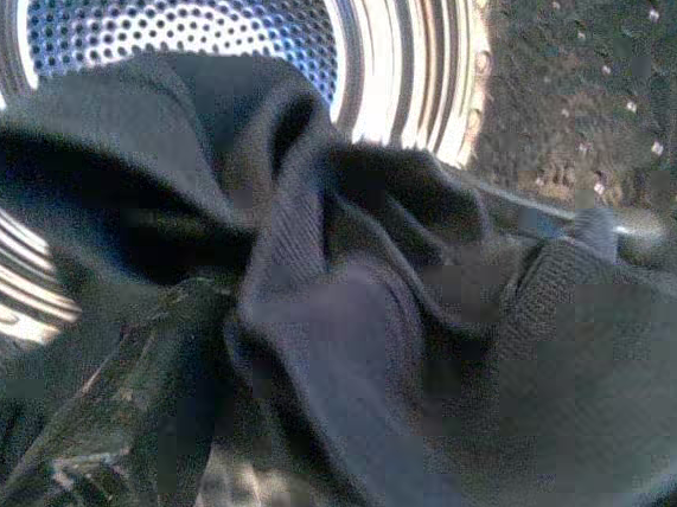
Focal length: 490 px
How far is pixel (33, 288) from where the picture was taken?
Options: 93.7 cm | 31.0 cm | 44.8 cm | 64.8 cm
44.8 cm
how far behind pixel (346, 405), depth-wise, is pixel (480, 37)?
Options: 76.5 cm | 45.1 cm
45.1 cm
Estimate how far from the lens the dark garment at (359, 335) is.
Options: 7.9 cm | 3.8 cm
7.9 cm
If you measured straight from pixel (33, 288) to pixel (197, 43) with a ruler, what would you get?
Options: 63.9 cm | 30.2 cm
30.2 cm
